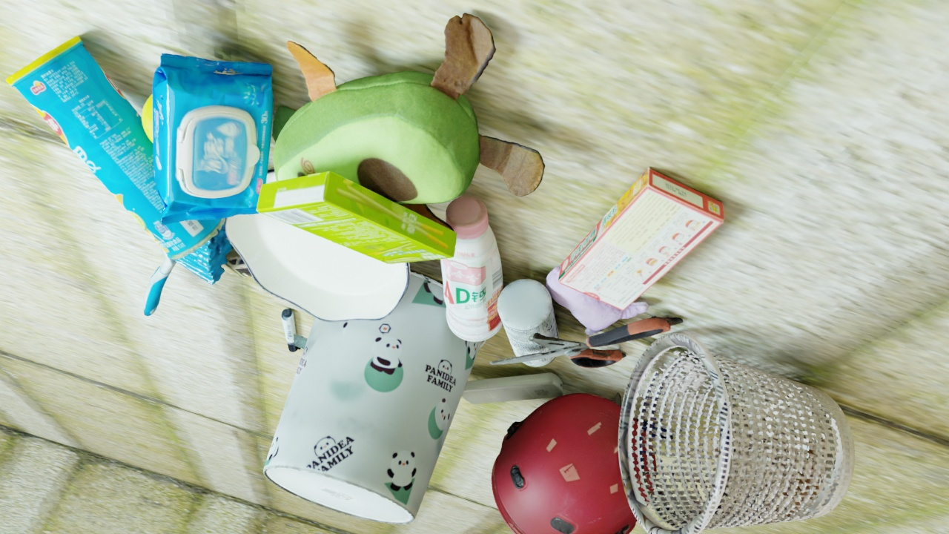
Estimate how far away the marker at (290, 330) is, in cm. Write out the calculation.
Edges: (286, 308), (293, 351)
Physical span across the view ≈ 6.7 cm
Apparent span = sqrt((293 - 286)^2 + (351 - 308)^2) = 44 px
Focal length ≈ 680 px
Depth = focal length * physical span / apparent span = 680 * 6.7 / 44 = 103.5 cm
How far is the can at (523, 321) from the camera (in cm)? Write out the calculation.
Edges: (520, 279), (534, 353)
Physical span across the view ≈ 8.6 cm
Apparent span = sqrt((534 - 520)^2 + (353 - 279)^2) = 75 px
Depth = focal length * physical span / apparent span = 680 * 8.6 / 75 = 78.0 cm
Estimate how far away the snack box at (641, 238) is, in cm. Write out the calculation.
Edges: (691, 187), (591, 296)
Physical span across the view ≈ 13.7 cm
Apparent span = sqrt((691 - 591)^2 + (296 - 187)^2) = 148 px
Depth = focal length * physical span / apparent span = 680 * 13.7 / 148 = 62.9 cm
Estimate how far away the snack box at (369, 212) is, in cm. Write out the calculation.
Edges: (268, 183), (452, 256)
Physical span across the view ≈ 17.0 cm
Apparent span = sqrt((452 - 268)^2 + (256 - 183)^2) = 198 px
Depth = focal length * physical span / apparent span = 680 * 17.0 / 198 = 58.4 cm
